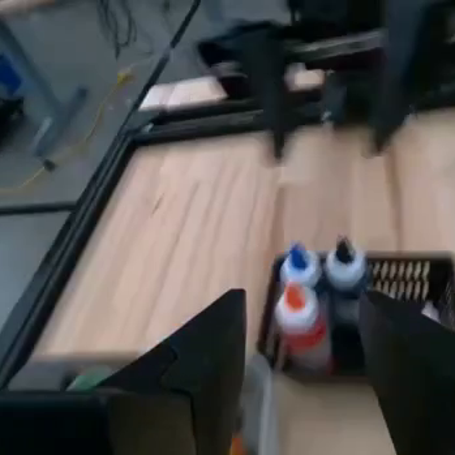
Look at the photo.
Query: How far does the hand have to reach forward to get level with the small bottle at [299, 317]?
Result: 167 mm.
